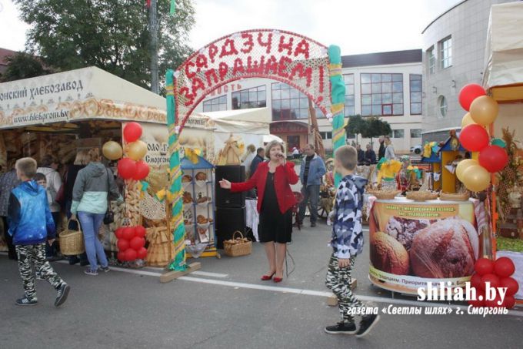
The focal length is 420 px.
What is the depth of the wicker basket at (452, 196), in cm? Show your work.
Edge pixels: (439, 196), (469, 196)
True size ≈ 34.3 cm
Size in the image = 469 − 439 = 30 px
Depth = focal length × true size / size in the image = 420 × 34.3 / 30 = 480.2 cm
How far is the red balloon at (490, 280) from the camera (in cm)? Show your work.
Edge pixels: (481, 277), (499, 284)
True size ≈ 19.9 cm
Size in the image = √((499 − 481)² + (284 − 277)²) = 19 px
Depth = focal length × true size / size in the image = 420 × 19.9 / 19 = 439.9 cm
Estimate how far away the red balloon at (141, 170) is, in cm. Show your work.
Edge pixels: (140, 160), (140, 180)
True size ≈ 31.7 cm
Size in the image = 180 − 160 = 20 px
Depth = focal length × true size / size in the image = 420 × 31.7 / 20 = 665.7 cm
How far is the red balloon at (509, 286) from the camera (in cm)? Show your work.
Edge pixels: (500, 286), (518, 286)
True size ≈ 19.3 cm
Size in the image = 518 − 500 = 18 px
Depth = focal length × true size / size in the image = 420 × 19.3 / 18 = 450.3 cm
